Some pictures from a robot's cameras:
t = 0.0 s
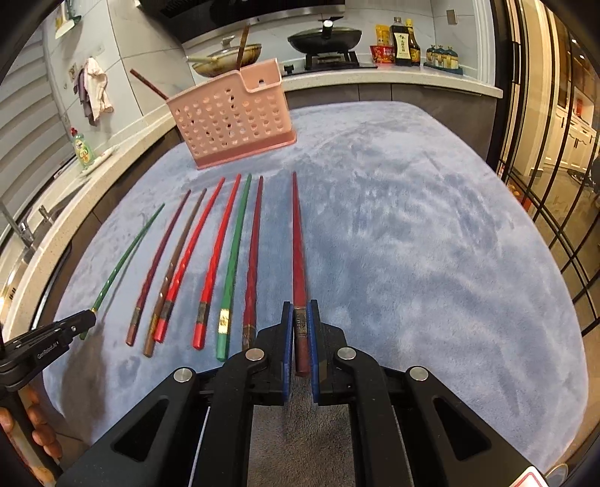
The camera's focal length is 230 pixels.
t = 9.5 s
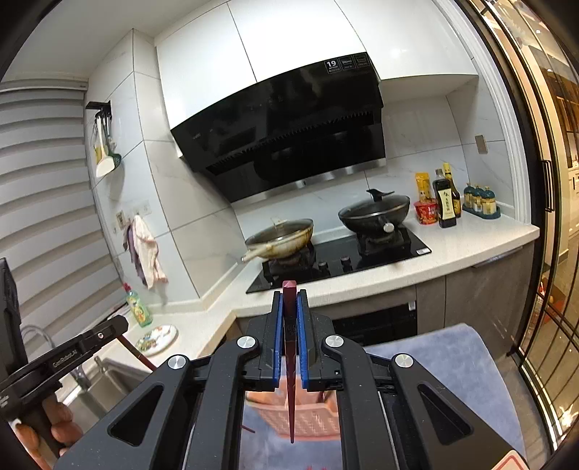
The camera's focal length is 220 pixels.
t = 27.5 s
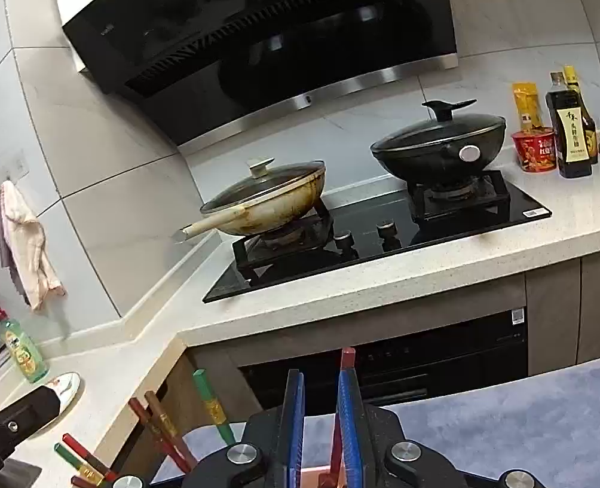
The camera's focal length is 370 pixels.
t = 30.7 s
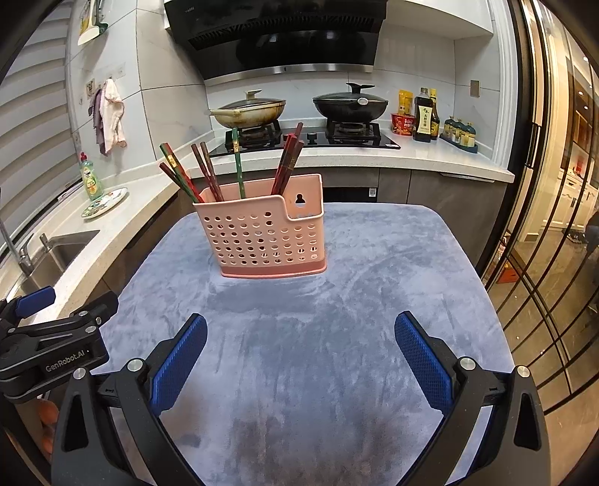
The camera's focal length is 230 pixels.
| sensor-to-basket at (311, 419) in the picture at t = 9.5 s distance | 27cm |
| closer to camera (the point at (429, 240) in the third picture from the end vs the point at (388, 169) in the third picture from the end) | The point at (429, 240) in the third picture from the end |
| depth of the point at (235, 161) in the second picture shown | 101cm |
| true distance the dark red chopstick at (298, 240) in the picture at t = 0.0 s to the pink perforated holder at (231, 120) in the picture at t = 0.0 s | 25cm |
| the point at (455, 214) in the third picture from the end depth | 89cm |
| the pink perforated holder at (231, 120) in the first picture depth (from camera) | 30cm |
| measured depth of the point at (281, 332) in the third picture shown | 68cm |
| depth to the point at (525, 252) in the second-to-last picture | 53cm |
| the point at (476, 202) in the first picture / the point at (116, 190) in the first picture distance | 72cm |
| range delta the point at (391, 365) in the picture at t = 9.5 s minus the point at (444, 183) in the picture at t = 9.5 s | -73cm |
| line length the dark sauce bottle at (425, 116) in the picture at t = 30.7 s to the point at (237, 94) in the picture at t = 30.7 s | 97cm |
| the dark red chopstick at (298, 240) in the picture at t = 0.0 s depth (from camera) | 19cm |
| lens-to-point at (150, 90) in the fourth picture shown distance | 58cm |
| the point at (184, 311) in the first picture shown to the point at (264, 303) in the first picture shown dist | 7cm |
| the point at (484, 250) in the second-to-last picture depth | 57cm |
